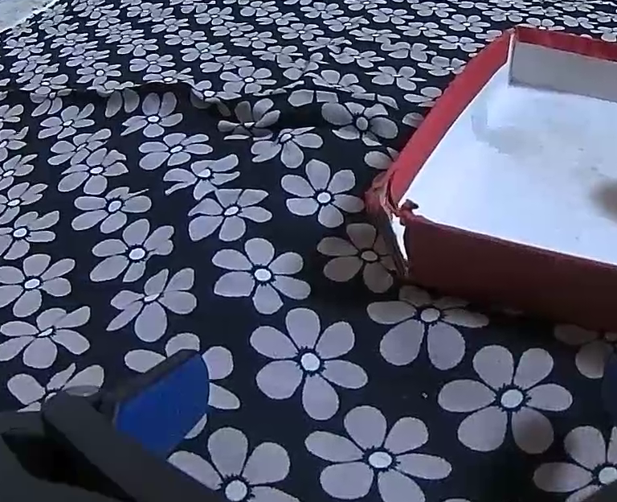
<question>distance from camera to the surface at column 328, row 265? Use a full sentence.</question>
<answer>Relative to the camera, the surface at column 328, row 265 sits at a depth of 0.214 m.</answer>
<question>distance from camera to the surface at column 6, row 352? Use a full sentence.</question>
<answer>Relative to the camera, the surface at column 6, row 352 sits at a depth of 0.180 m.</answer>
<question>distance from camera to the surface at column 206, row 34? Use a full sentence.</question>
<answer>Relative to the camera, the surface at column 206, row 34 sits at a depth of 0.452 m.</answer>
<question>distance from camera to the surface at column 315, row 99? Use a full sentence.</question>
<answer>Relative to the camera, the surface at column 315, row 99 sits at a depth of 0.296 m.</answer>
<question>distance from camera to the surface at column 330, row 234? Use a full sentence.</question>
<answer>Relative to the camera, the surface at column 330, row 234 sits at a depth of 0.228 m.</answer>
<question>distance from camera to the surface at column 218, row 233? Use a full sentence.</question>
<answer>Relative to the camera, the surface at column 218, row 233 sits at a depth of 0.231 m.</answer>
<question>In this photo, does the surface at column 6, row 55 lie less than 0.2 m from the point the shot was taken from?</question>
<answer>no</answer>
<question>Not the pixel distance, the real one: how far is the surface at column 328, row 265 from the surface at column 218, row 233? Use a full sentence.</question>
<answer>Measured point to point, the surface at column 328, row 265 and the surface at column 218, row 233 are 0.047 m apart.</answer>
